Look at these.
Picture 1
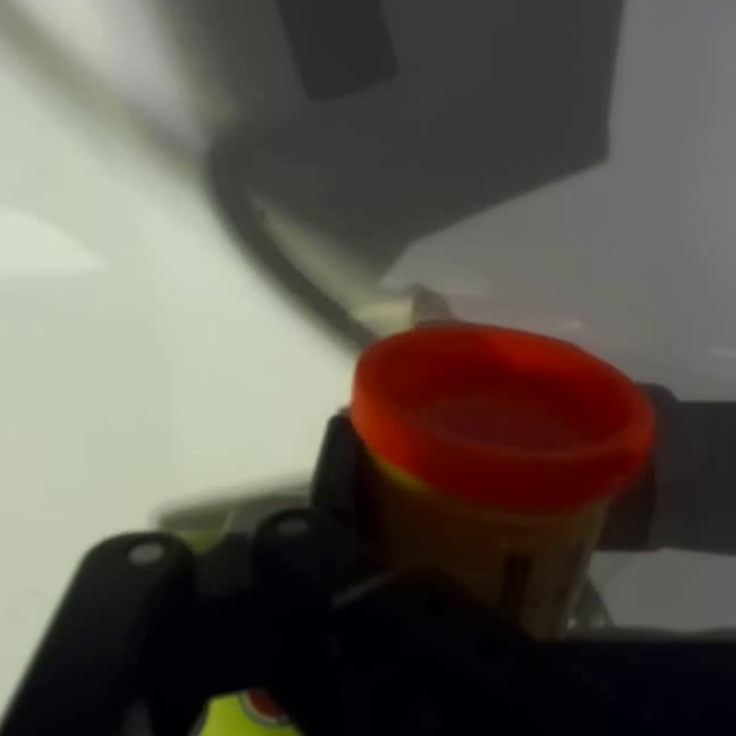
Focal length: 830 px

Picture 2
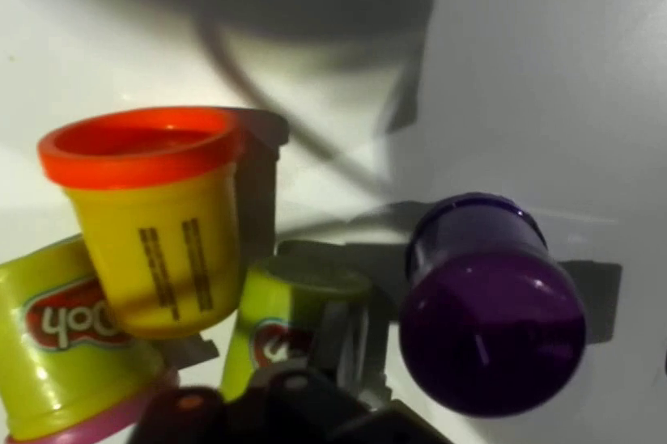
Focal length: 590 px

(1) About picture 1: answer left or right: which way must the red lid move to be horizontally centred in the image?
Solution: left
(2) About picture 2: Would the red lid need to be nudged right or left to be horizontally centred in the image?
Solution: right
